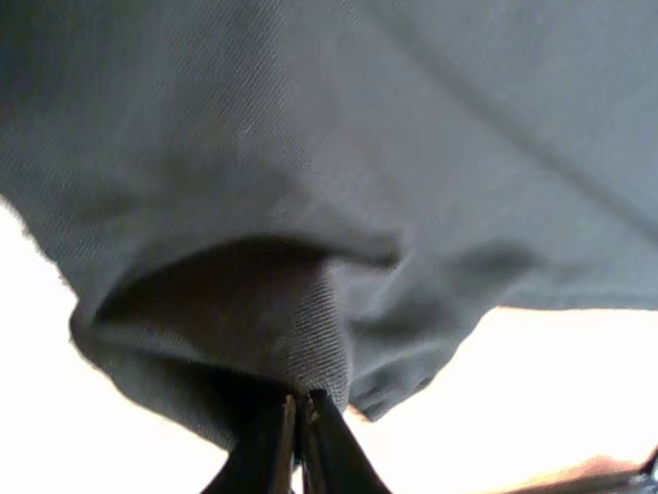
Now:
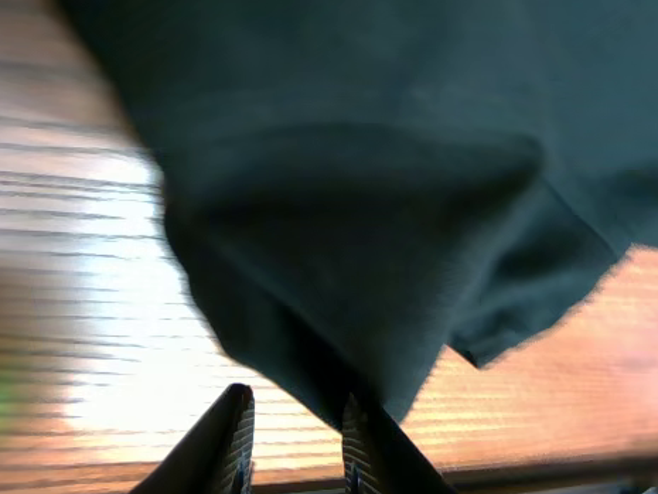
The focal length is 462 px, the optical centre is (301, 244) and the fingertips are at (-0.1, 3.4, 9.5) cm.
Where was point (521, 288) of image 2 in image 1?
[394, 353]
